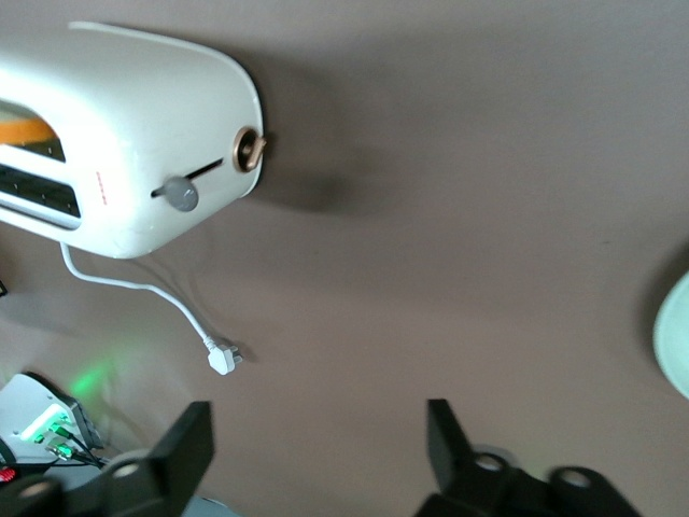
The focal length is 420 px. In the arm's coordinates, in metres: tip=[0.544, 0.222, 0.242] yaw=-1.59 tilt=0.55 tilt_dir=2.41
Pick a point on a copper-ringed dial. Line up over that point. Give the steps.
Copper-ringed dial: pixel (249, 150)
Where the gripper would land: (445, 184)
Error right in the image ≈ -0.158 m
Error up in the image ≈ 0.028 m
Image right, in the arm's axes = (cos(yaw), sin(yaw)) = (cos(-1.59), sin(-1.59)) = (-0.019, -1.000)
Image up, in the arm's axes = (-sin(yaw), cos(yaw)) = (1.000, -0.019)
Move = error right × image right + error up × image up = -0.158 × (-0.019, -1.000) + 0.028 × (1.000, -0.019) = (0.031, 0.157) m
New position = tip + move = (0.544, 0.222) + (0.031, 0.157) = (0.575, 0.379) m
Length of the move = √(0.031² + 0.157²) = 0.160 m
Lined up before the move (within 0.02 m)? 0.160 ≥ 0.02, so no
